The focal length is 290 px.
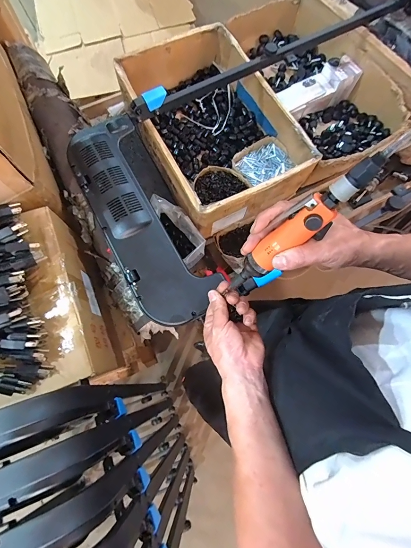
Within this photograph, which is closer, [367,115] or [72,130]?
[72,130]

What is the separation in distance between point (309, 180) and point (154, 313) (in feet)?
1.98

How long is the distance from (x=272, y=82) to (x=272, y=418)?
3.372 feet

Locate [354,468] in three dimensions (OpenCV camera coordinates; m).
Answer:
(0.114, 0.149, 0.240)

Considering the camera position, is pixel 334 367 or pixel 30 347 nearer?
pixel 334 367

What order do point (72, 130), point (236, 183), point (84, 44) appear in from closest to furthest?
1. point (72, 130)
2. point (236, 183)
3. point (84, 44)

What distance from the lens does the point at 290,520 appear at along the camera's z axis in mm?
349

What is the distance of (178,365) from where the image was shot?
1402 mm

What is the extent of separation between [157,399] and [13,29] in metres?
1.42

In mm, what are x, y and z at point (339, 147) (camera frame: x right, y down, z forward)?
(407, -388, 885)

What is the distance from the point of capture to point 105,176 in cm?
59.1

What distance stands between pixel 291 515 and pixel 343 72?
1.06 meters

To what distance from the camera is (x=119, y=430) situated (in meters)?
0.52

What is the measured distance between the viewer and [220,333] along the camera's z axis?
445mm

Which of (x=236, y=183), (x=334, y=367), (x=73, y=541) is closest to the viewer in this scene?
(x=334, y=367)

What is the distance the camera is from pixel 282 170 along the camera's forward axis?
79.3 cm

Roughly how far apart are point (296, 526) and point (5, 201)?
66.2 centimetres

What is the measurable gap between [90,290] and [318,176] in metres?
0.68

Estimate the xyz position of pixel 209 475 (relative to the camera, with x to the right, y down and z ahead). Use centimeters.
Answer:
(1.2, 85.4, 129.6)

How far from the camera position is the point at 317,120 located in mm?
930

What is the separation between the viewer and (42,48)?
1.73 meters

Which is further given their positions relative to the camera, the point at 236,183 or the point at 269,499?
the point at 236,183

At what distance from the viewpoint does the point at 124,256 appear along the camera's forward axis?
22.25 inches
